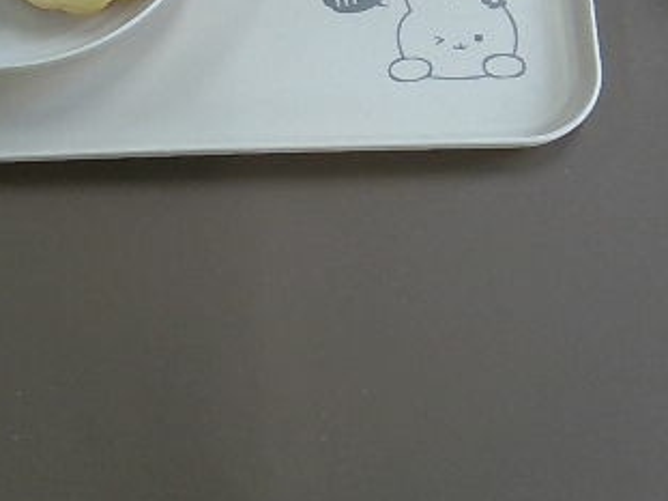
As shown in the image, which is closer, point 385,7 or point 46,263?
point 46,263

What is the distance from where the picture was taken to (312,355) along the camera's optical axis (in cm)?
41.6

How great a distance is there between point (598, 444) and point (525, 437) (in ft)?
0.093

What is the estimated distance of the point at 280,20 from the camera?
0.455 metres

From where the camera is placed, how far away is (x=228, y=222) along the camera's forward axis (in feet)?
1.413

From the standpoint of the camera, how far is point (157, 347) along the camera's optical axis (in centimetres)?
41.5

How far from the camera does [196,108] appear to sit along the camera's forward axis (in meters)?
0.442

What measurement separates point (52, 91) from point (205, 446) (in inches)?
6.88

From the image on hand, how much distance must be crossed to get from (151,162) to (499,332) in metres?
0.167

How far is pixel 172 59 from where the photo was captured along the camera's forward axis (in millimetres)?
449

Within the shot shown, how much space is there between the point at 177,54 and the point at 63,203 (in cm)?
8.6

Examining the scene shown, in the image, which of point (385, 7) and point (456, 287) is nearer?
point (456, 287)

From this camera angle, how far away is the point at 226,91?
0.445m

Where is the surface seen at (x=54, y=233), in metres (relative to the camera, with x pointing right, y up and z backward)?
(-0.123, 0.007, -0.427)

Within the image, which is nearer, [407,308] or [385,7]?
[407,308]

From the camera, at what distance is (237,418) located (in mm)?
409

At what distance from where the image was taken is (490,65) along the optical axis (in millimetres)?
451

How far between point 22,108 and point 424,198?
0.185 m

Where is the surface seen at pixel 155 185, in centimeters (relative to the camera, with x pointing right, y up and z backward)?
(-7.9, 2.9, -43.4)

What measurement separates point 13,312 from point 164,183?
86mm

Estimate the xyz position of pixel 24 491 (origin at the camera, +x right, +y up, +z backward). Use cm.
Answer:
(-12.6, -9.9, -39.8)
